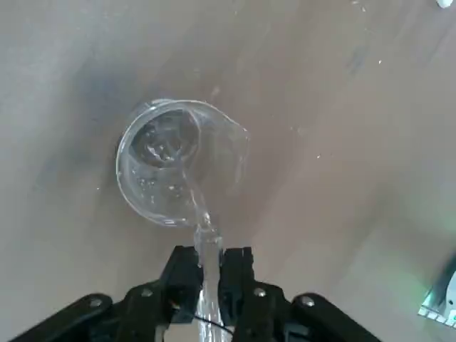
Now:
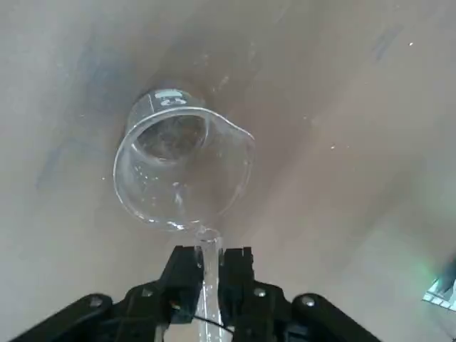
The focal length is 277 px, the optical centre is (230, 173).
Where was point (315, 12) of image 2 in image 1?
[295, 34]
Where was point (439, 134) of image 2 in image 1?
[414, 144]
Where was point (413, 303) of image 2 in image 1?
[409, 318]
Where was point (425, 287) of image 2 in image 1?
[418, 300]
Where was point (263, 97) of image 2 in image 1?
[253, 109]
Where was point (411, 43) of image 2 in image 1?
[380, 62]
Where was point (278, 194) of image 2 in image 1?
[270, 203]
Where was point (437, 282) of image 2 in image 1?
[430, 295]
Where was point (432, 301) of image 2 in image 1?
[427, 315]
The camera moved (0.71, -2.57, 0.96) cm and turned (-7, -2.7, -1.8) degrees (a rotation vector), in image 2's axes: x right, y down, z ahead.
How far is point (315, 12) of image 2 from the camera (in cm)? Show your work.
Match in image 1: (295, 34)
Lens distortion: small
Without the rotation = (295, 34) rotated by (7, 2.7, 1.8) degrees = (320, -11)
Disparity in y = -11 - 12 = -23 px
Pixels from centre = -11 - 173 = -184 px
Depth = (focal length * move down - pixels from centre * move ahead) / disparity = (277 * (-2.57) - (-184) * 0.96) / (-23) = (-711.89 - (-176.64)) / (-23) = -535.25 / (-23) = 23.3 cm
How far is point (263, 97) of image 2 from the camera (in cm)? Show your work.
Match in image 1: (253, 109)
Lens distortion: small
Without the rotation = (253, 109) rotated by (7, 2.7, 1.8) degrees = (270, 73)
Disparity in y = 73 - 97 = -24 px
Pixels from centre = 73 - 173 = -100 px
Depth = (focal length * move down - pixels from centre * move ahead) / disparity = (277 * (-2.57) - (-100) * 0.96) / (-24) = (-711.89 - (-96)) / (-24) = -615.89 / (-24) = 25.7 cm
